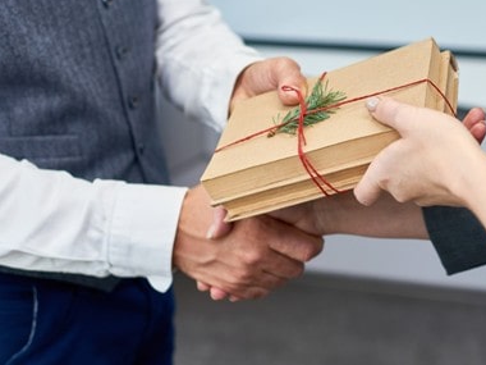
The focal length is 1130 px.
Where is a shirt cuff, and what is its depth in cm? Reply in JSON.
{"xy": [145, 232], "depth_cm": 99.1}
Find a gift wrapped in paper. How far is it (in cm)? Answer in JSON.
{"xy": [322, 131], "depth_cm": 88.1}
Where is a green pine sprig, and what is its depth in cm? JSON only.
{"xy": [312, 106], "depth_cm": 92.2}
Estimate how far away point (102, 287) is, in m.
1.01
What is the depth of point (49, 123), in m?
0.97
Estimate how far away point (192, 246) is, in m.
1.01
